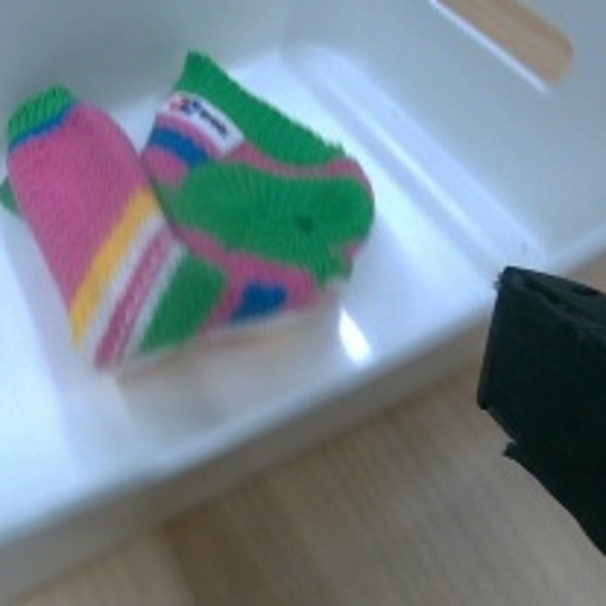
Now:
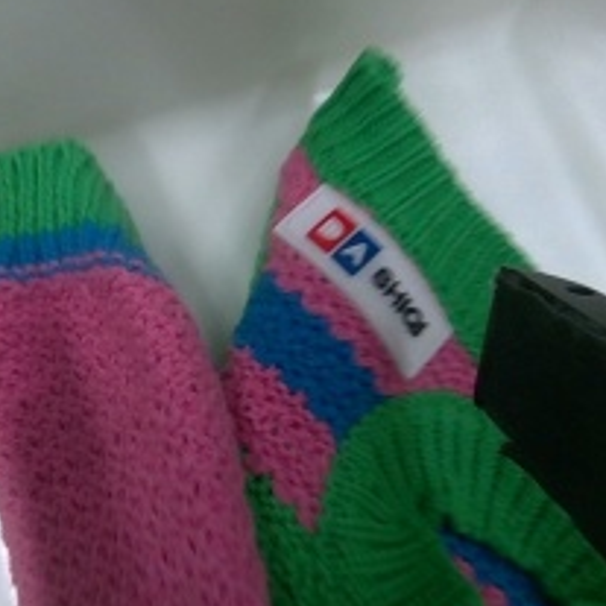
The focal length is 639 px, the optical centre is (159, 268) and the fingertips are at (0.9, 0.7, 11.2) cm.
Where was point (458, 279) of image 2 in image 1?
[244, 117]
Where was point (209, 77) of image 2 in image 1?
[129, 69]
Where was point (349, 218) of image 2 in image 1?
[190, 94]
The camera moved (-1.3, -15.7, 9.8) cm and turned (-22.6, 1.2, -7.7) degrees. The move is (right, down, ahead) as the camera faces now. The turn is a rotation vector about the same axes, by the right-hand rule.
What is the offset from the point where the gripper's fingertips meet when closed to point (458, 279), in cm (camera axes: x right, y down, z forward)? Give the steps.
Same point in image 1: (244, 117)
Lens distortion: small
Without the rotation = (244, 117) rotated by (22.6, -1.2, 7.7) degrees = (288, -177)
Parallax in y = -177 - 279 = -456 px
Pixels from centre = -177 - 268 = -445 px
Depth = (focal length × move down - pixels from centre × move ahead) / parallax = (639 × (-15.7) - (-445) × 9.8) / (-456) = (-10032.3 - (-4361)) / (-456) = -5671.3 / (-456) = 12.4 cm
Right of the camera = (x - centre x) × depth / focal length = (458 - 159) × 12.4 / 639 = 5.8 cm
Down from the camera = (y - centre y) × depth / focal length = (279 - 268) × 12.4 / 639 = 0.2 cm
From the fingertips = (right, down, depth) - fingertips = (5.8, 0.2, 12.4) - (0.9, 0.7, 11.2) = (4.9, -0.5, 1.2) cm
Between the fingers? maybe
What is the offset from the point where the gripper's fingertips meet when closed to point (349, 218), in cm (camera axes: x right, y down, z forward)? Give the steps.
Same point in image 1: (190, 94)
Lens distortion: small
Without the rotation = (190, 94) rotated by (22.6, -1.2, 7.7) degrees = (229, -220)
Parallax in y = -220 - 218 = -438 px
Pixels from centre = -220 - 268 = -488 px
Depth = (focal length × move down - pixels from centre × move ahead) / parallax = (639 × (-15.7) - (-488) × 9.8) / (-438) = (-10032.3 - (-4782.4)) / (-438) = -5249.9 / (-438) = 12.0 cm
Right of the camera = (x - centre x) × depth / focal length = (349 - 159) × 12.0 / 639 = 3.6 cm
Down from the camera = (y - centre y) × depth / focal length = (218 - 268) × 12.0 / 639 = -0.9 cm
From the fingertips = (right, down, depth) - fingertips = (3.6, -0.9, 12.0) - (0.9, 0.7, 11.2) = (2.7, -1.6, 0.8) cm
Between the fingers? maybe
